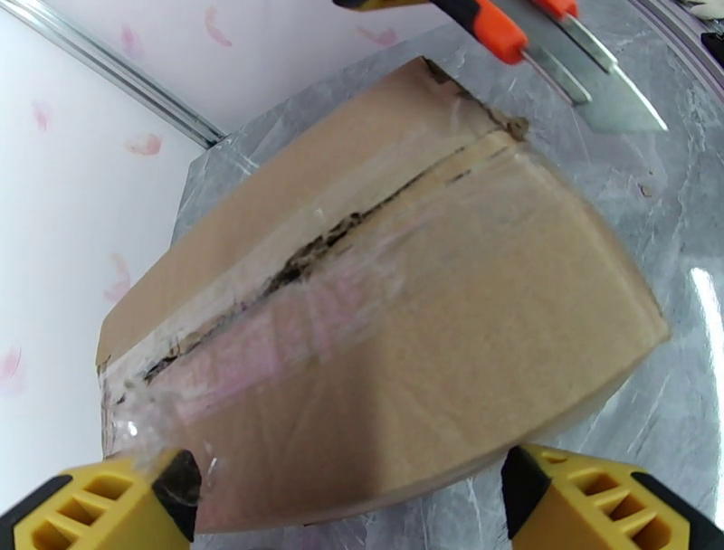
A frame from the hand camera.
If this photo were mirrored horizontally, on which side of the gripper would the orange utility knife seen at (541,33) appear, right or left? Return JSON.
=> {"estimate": "left"}
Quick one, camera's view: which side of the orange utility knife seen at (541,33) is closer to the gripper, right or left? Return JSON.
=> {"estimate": "left"}
